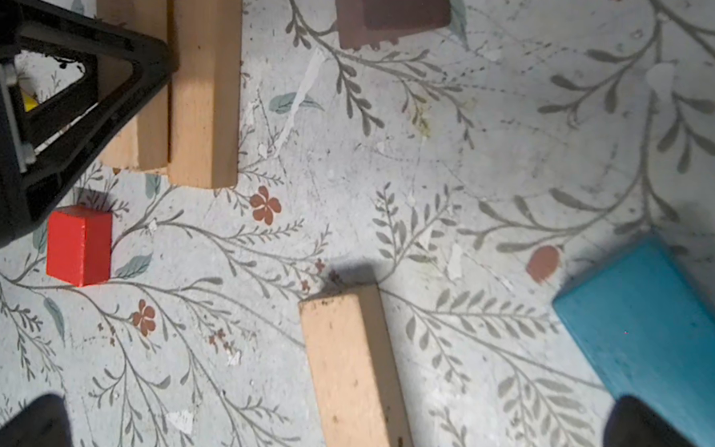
Please compare the red cube located at (79, 243) and the blue plank located at (704, 399) and say which is nearer to the camera. Reply in plain English.
Of the two, the red cube located at (79, 243) and the blue plank located at (704, 399), the one nearest the camera is the blue plank.

Please tell me the depth of the spot at pixel (489, 238) as seen from the camera. Give it in cm. Reply in plain English.
The spot at pixel (489, 238) appears at a camera distance of 16.6 cm.

Identify the one closer to the camera: the loose tan plank located at (367, 423) or the spot at pixel (299, 348). Reply in plain English.
Comparing the loose tan plank located at (367, 423) and the spot at pixel (299, 348), the smaller distance from the camera belongs to the loose tan plank located at (367, 423).

How much distance separates the camera from the spot at pixel (70, 90)? Give it in cm. Reply in plain English.
In camera coordinates, the spot at pixel (70, 90) has a depth of 19.3 cm.

